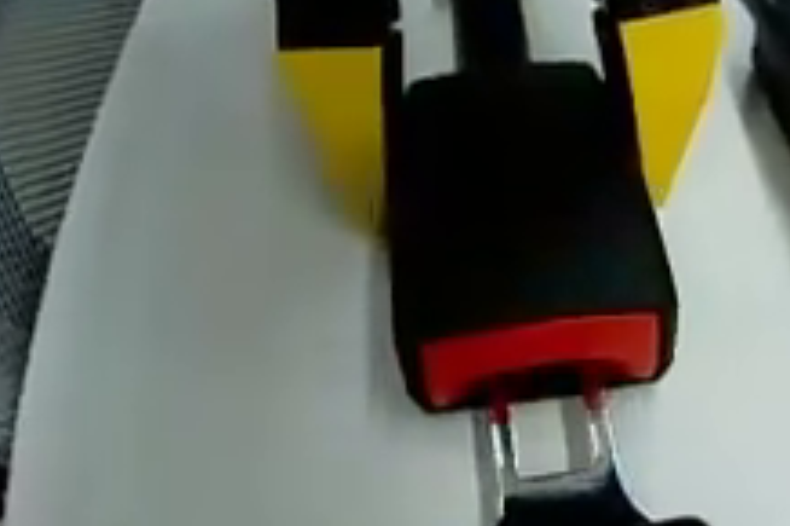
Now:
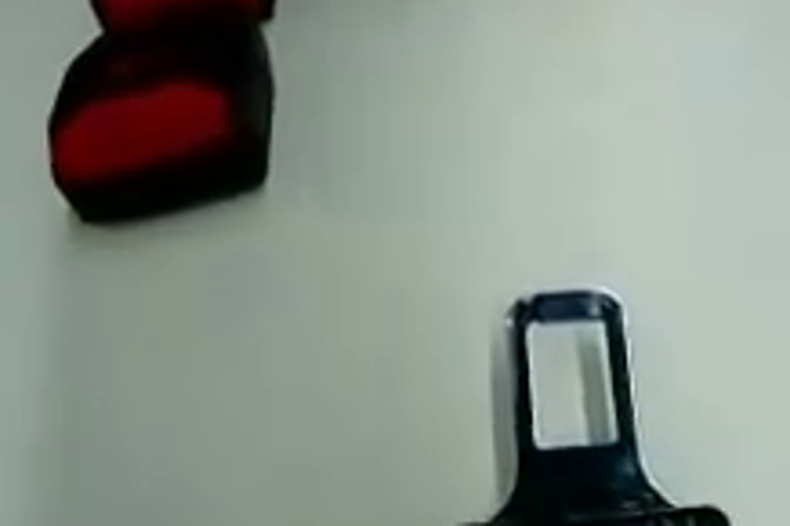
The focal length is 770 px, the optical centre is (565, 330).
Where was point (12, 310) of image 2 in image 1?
out of view
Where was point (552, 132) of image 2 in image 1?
out of view
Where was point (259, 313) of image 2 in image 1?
out of view
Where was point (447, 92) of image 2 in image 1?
out of view
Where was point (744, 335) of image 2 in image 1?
out of view
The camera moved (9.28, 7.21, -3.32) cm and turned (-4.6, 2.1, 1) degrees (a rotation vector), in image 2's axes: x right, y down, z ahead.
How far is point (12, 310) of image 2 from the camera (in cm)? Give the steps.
Same point in image 1: out of view, so can't triangulate
Depth by eye ≈ 15.6 cm
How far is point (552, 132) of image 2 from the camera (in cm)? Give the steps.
Same point in image 1: out of view, so can't triangulate
Depth by eye ≈ 18.1 cm
